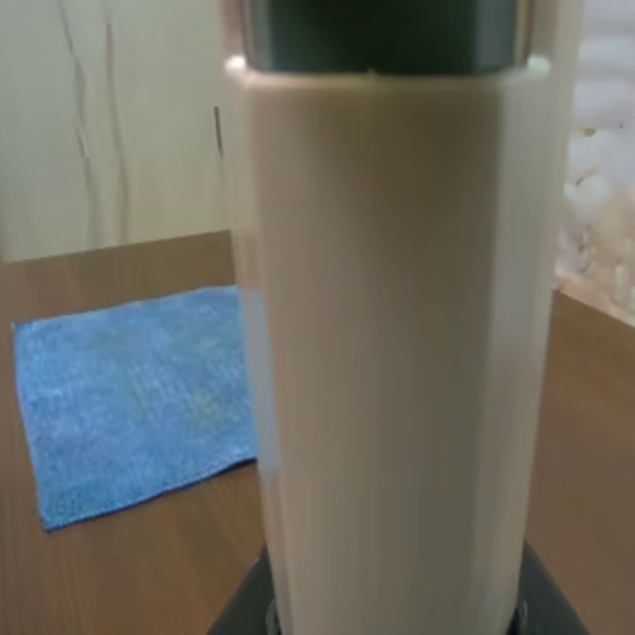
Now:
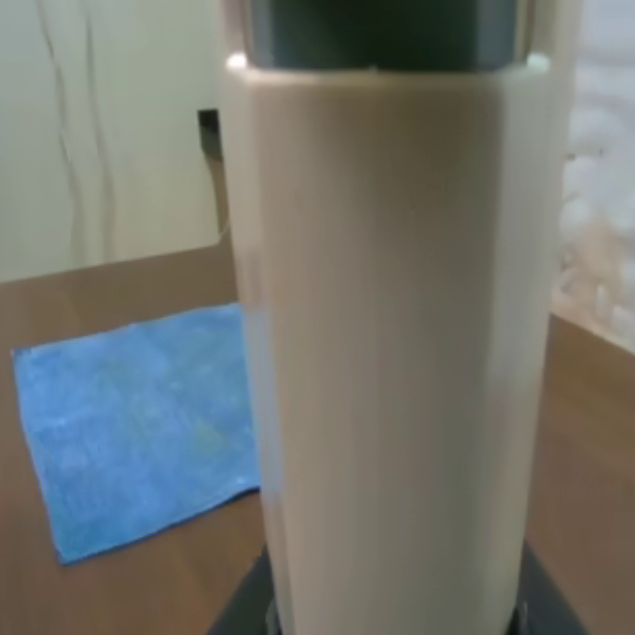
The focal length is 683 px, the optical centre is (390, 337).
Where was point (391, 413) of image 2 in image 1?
moved
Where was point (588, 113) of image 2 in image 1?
[605, 85]
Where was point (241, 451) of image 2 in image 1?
[239, 422]
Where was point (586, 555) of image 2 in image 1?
[600, 531]
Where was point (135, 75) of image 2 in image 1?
[153, 68]
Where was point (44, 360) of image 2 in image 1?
[45, 333]
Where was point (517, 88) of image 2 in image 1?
on the gripper
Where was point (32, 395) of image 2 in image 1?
[29, 366]
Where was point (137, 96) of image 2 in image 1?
[155, 89]
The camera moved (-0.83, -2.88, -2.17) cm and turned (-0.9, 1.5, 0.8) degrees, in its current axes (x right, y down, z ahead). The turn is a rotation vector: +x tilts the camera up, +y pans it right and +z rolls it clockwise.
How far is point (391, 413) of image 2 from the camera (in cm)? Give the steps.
In image 1: it moved, so can't triangulate
Depth ~ 5.8 cm
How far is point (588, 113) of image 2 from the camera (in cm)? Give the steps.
In image 1: (605, 85)
Lens distortion: small
Without the rotation = (605, 85) rotated by (0.9, -1.5, -0.8) degrees = (583, 72)
Disparity in y = 72 - 113 = -41 px
Pixels from centre = 72 - 337 = -265 px
Depth = (focal length * move down - pixels from centre * move ahead) / disparity = (683 * (-2.88) - (-265) * (-2.17)) / (-41) = (-1967.04 - 575.05) / (-41) = -2542.09 / (-41) = 62.0 cm
